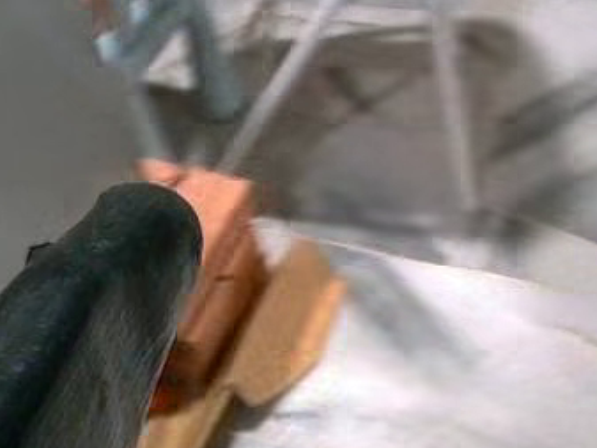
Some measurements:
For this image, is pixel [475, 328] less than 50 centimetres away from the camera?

no

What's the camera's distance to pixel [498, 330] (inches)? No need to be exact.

Around 36 inches.

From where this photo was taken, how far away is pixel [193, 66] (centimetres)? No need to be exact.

About 112 centimetres.

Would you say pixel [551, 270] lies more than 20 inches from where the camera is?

yes

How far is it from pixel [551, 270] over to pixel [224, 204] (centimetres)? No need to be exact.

Somewhere around 46 centimetres.

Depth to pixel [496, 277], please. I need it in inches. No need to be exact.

Looks like 38 inches.

